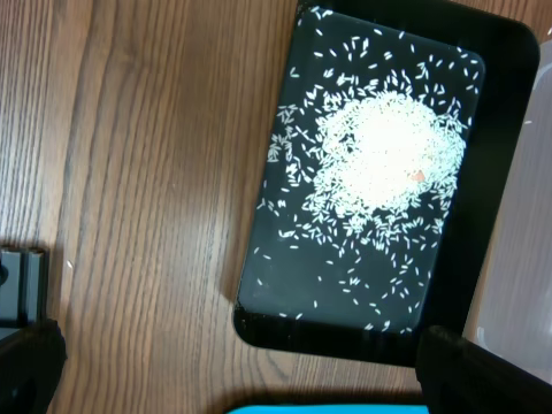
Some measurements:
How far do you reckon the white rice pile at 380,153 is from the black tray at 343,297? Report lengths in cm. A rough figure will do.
12 cm.
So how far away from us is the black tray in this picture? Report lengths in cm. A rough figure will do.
32 cm.
